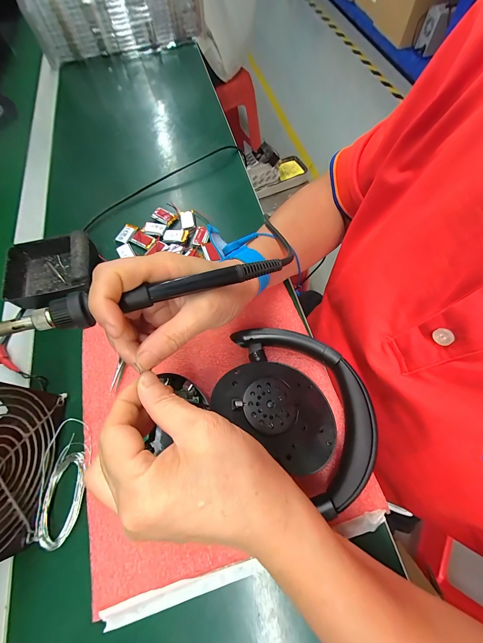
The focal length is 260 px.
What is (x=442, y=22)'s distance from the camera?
149.8cm

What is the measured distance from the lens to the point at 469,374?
0.158 metres

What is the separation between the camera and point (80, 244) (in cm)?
30.0

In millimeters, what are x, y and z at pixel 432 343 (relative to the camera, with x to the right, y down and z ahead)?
(131, 15, 178)

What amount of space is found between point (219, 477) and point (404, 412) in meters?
0.155

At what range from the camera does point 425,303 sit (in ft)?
0.610

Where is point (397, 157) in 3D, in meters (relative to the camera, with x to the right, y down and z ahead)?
(0.126, -0.133, 0.210)

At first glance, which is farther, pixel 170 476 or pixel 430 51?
pixel 430 51

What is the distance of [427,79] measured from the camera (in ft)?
0.628

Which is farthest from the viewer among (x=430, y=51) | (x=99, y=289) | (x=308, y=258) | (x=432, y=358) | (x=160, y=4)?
(x=430, y=51)

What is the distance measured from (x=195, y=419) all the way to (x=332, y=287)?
23.6cm

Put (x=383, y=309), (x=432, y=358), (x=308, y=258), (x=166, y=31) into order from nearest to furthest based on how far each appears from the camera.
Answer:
(x=432, y=358) → (x=383, y=309) → (x=308, y=258) → (x=166, y=31)

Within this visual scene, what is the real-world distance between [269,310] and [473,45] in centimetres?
22.8

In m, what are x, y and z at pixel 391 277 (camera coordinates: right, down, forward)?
(0.122, -0.036, 0.212)

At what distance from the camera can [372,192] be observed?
239mm

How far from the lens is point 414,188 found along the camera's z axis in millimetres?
198

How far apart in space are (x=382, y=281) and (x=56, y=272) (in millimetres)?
365

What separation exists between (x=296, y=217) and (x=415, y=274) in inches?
5.19

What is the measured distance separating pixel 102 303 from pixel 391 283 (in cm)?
21.2

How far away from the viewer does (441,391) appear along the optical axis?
0.174 metres

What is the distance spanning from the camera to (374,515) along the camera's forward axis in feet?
0.673

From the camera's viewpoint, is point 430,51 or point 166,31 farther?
point 430,51

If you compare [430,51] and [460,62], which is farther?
[430,51]
